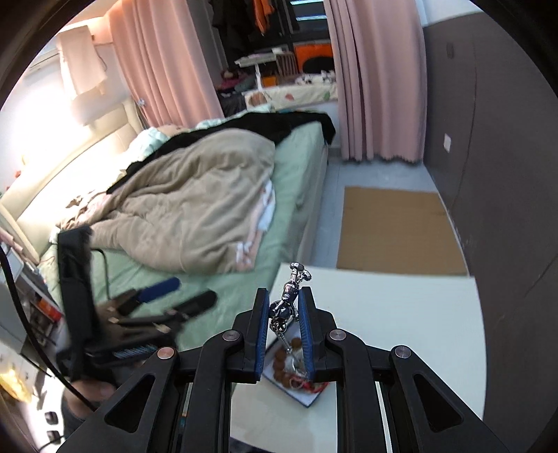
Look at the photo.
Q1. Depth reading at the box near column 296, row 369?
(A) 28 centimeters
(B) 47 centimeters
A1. A

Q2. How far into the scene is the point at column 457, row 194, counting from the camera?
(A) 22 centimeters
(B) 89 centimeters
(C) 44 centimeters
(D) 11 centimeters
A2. B

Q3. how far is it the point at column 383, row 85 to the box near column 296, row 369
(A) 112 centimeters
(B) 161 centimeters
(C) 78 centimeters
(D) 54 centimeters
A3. B

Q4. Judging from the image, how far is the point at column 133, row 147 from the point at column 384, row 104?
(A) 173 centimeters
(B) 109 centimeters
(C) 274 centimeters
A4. A

